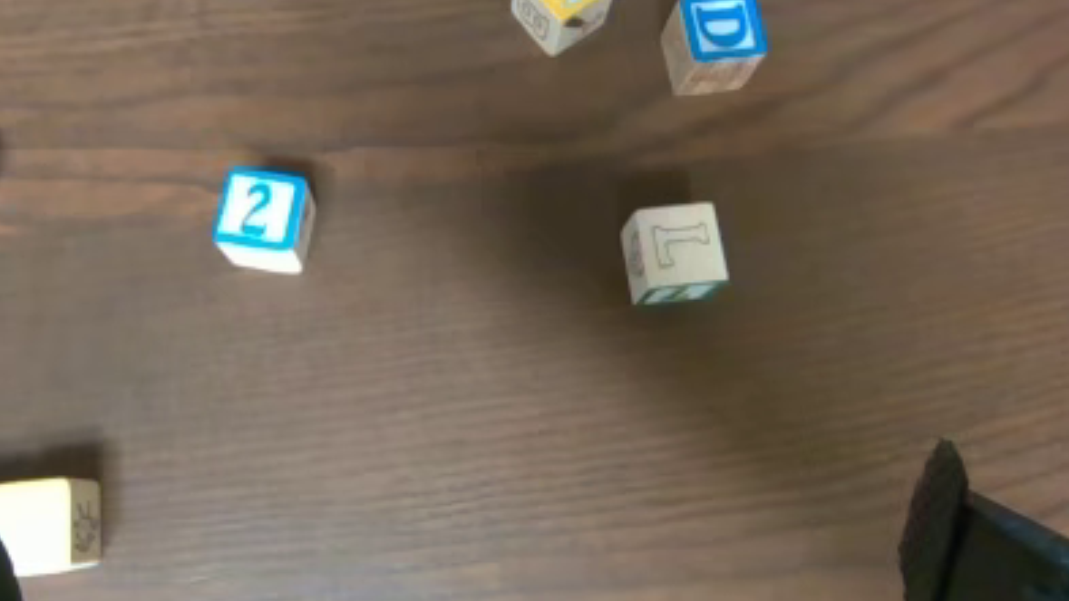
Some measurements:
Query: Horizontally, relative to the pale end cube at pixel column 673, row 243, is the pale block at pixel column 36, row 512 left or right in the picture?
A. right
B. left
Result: B.
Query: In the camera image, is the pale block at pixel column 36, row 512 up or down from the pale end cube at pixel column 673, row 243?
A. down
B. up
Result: A.
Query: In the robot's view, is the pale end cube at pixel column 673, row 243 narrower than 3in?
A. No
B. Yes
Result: B.
